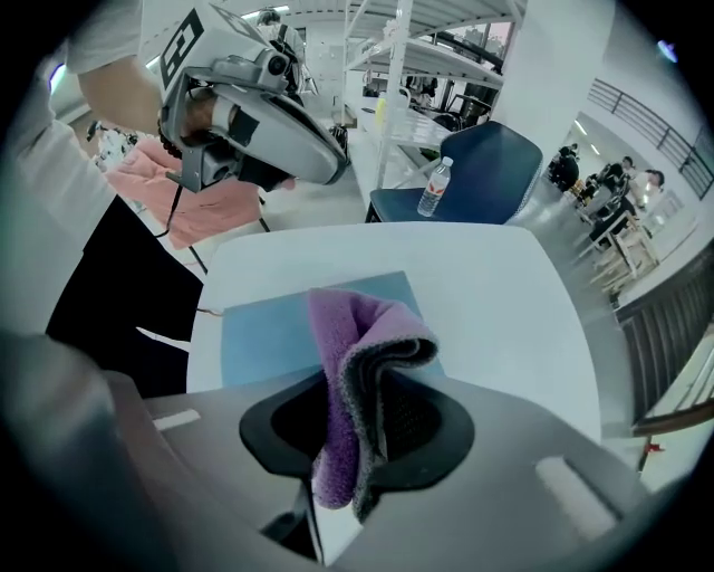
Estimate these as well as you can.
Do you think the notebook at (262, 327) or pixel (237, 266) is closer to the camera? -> The notebook at (262, 327).
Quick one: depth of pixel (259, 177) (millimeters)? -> 141 mm.
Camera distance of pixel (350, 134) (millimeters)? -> 1765 mm.
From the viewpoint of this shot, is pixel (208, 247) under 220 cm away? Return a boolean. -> True
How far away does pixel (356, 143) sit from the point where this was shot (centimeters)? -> 159.2 cm.
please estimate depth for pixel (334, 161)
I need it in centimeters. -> 9.6 cm.
